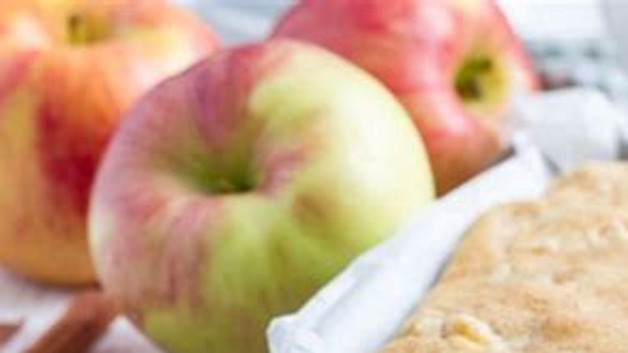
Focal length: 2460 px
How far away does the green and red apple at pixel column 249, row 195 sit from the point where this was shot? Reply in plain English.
Around 55.1 centimetres.
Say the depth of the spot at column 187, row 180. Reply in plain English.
About 56.5 centimetres from the camera.
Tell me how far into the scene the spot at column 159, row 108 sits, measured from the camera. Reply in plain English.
Maybe 56.5 centimetres.
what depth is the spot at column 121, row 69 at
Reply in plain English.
I'd estimate 61.9 centimetres.
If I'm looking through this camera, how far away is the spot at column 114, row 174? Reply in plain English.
About 56.7 centimetres.
